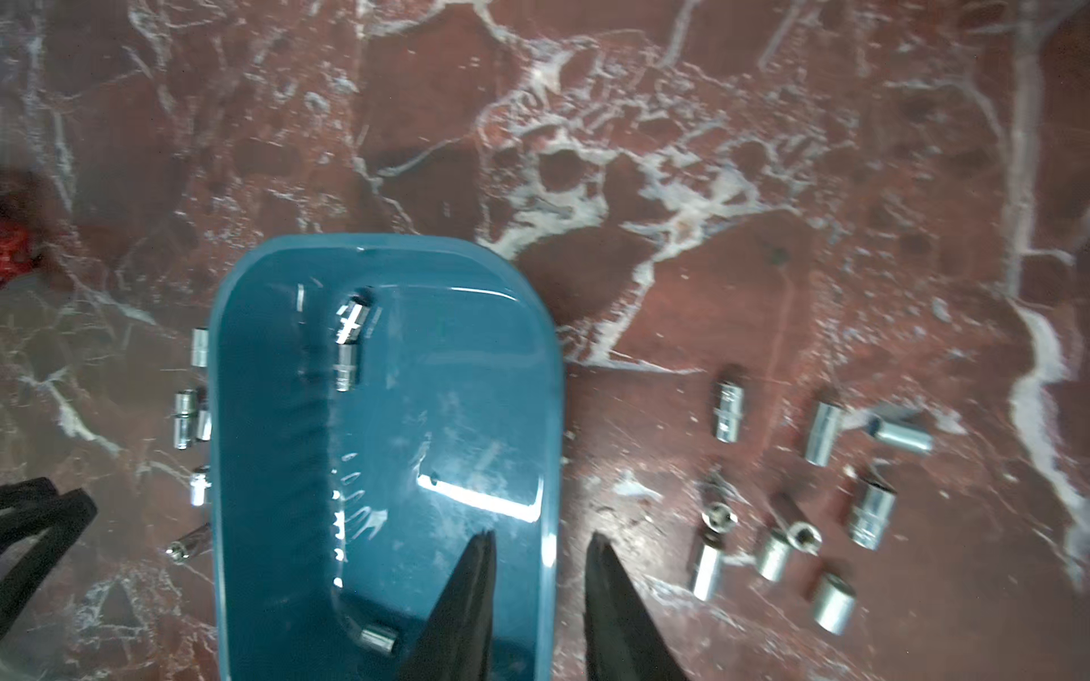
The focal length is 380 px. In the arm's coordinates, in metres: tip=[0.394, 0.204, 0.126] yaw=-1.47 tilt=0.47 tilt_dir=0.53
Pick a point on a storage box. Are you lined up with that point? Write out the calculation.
Storage box: at (271, 413)
Going straight down, the gripper lands at: (565, 478)
Offset right in the image ≈ -0.160 m
Offset up in the image ≈ 0.008 m
Image right, in the arm's axes = (cos(yaw), sin(yaw)) = (cos(-1.47), sin(-1.47)) = (0.101, -0.995)
Image up, in the arm's axes = (-sin(yaw), cos(yaw)) = (0.995, 0.101)
Move = offset right × image right + offset up × image up = -0.160 × (0.101, -0.995) + 0.008 × (0.995, 0.101) = (-0.008, 0.160) m
New position = tip + move = (0.394, 0.204) + (-0.008, 0.160) = (0.386, 0.364) m
Length of the move = √((-0.008)² + 0.160²) = 0.160 m
Lined up (within 0.02 m)? 0.160 ≥ 0.02, so no
